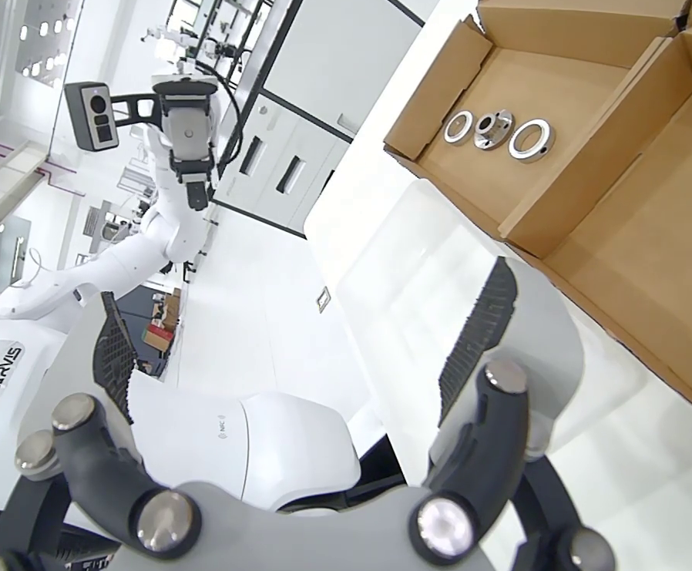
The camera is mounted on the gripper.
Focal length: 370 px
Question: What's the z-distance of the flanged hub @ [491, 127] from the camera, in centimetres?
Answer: ~49.0 centimetres

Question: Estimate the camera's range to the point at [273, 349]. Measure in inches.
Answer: ~105.2 inches

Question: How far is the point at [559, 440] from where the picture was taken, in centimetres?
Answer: ~34.4 centimetres

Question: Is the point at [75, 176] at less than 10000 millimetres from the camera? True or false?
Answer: true

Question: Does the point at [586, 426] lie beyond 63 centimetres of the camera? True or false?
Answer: false

